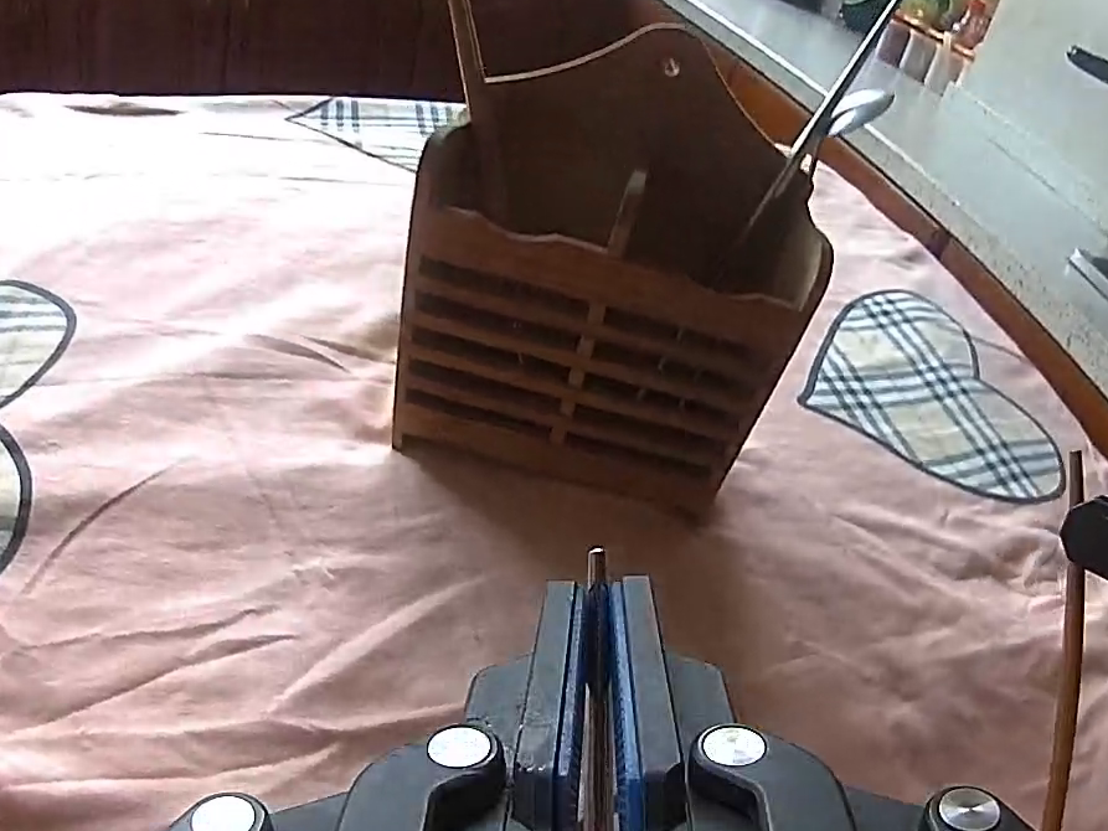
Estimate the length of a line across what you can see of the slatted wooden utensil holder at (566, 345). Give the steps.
Actual size ≈ 19.0 cm
Edge pixels: (568, 479), (666, 25)
Size in pixels = √((666 − 568)² + (479 − 25)²) = 464 px
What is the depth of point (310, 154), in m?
0.498
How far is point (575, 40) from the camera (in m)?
1.338
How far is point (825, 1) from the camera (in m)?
1.423
